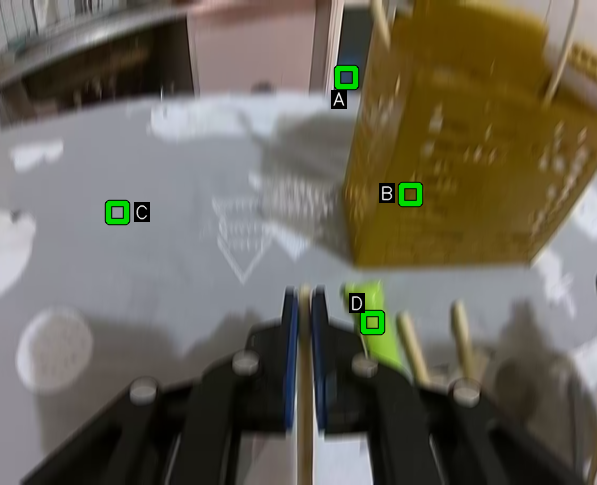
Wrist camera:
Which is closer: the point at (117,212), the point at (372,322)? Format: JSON {"estimate": "point at (372,322)"}
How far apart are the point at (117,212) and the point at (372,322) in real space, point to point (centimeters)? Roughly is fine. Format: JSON {"estimate_cm": 19}
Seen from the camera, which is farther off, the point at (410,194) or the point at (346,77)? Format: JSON {"estimate": "point at (346,77)"}
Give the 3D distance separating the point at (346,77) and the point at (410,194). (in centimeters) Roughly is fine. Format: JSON {"estimate_cm": 140}
